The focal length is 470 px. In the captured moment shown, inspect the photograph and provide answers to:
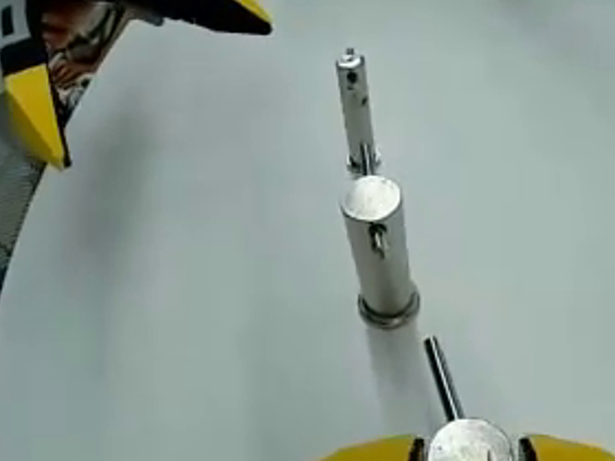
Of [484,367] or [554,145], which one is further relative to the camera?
[554,145]

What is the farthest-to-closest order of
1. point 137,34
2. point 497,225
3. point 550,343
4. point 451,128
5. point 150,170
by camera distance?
point 137,34
point 150,170
point 451,128
point 497,225
point 550,343

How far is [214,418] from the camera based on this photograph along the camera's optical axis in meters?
0.177

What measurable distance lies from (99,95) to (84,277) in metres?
0.218

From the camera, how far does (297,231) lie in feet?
0.756

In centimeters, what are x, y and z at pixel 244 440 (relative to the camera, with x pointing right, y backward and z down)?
(-2.9, -16.9, 8.0)

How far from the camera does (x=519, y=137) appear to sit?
24.1 cm

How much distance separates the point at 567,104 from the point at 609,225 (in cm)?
10.3

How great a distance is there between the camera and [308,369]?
182mm

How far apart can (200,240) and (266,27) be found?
118 mm

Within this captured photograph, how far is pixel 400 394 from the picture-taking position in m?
0.166

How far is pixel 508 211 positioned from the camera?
210mm

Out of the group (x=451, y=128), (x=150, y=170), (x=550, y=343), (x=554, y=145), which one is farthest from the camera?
(x=150, y=170)

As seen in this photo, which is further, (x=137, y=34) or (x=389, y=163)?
(x=137, y=34)

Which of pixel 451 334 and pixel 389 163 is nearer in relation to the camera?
pixel 451 334

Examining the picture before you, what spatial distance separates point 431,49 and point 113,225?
9.96 inches

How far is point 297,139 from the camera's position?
279mm

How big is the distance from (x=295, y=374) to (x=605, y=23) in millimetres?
384

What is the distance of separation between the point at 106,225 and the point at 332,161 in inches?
5.67

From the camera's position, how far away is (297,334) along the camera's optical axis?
0.193 m

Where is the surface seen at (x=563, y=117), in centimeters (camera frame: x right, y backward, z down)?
(15.2, -24.6, -7.1)

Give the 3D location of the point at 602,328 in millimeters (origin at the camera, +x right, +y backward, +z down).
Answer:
(118, -159, 41)

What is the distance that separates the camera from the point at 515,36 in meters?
0.320
